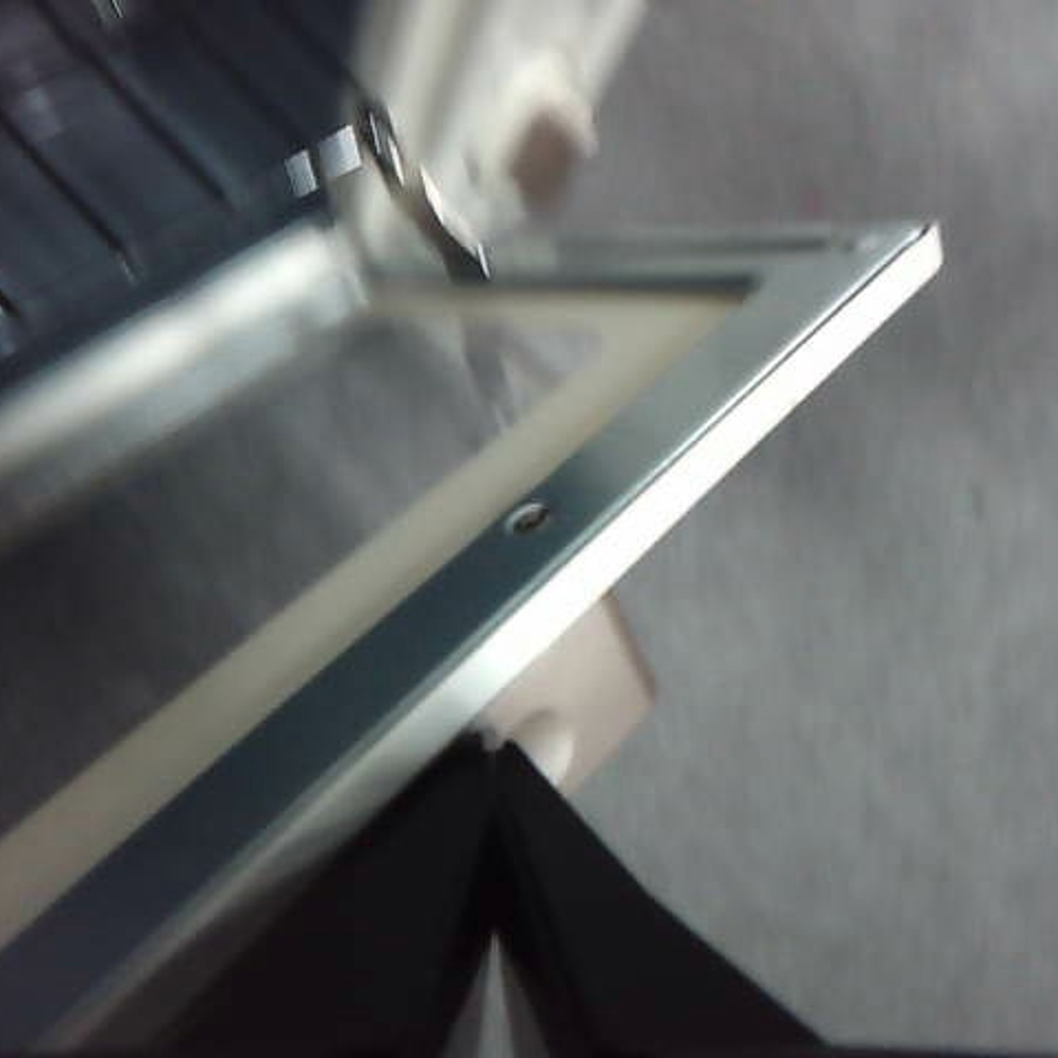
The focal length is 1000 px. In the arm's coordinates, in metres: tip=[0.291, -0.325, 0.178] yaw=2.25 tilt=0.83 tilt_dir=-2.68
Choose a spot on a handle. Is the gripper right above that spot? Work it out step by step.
Handle: pixel (594, 693)
Going straight down, the gripper lands at: (366, 898)
Error right in the image ≈ 0.017 m
Error up in the image ≈ 0.015 m
Image right, in the arm's axes = (cos(yaw), sin(yaw)) = (cos(2.25), sin(2.25)) = (-0.628, 0.778)
Image up, in the arm's axes = (-sin(yaw), cos(yaw)) = (-0.778, -0.628)
Move = error right × image right + error up × image up = 0.017 × (-0.628, 0.778) + 0.015 × (-0.778, -0.628) = (-0.022, 0.004) m
New position = tip + move = (0.291, -0.325) + (-0.022, 0.004) = (0.269, -0.321) m
Distance to move = √((-0.022)² + 0.004²) = 0.022 m
Lined up (within 0.02 m)? 0.022 ≥ 0.02, so no
